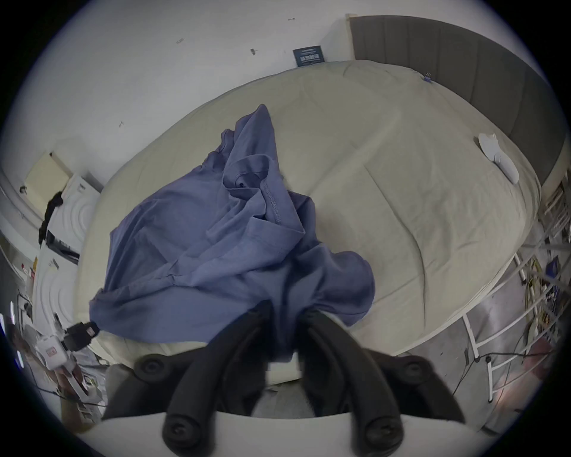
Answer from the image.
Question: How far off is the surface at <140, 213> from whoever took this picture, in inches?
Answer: 12.3 inches

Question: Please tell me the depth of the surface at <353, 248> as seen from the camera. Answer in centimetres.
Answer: 17.3 centimetres

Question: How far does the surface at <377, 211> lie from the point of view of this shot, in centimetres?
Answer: 18.3 centimetres

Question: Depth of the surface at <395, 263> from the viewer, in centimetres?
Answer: 15.3 centimetres

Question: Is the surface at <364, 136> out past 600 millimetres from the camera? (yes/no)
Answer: no

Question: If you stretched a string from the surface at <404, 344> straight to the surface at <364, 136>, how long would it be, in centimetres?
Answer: 30.4 centimetres

